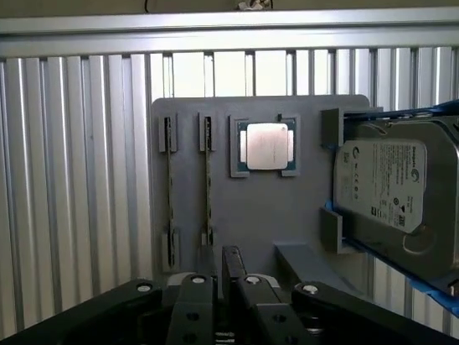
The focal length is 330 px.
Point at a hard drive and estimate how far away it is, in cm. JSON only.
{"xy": [396, 166], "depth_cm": 22.0}
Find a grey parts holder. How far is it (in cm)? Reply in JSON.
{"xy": [268, 208], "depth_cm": 31.9}
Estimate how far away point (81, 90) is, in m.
0.32
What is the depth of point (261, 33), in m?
0.32
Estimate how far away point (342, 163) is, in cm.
29.4
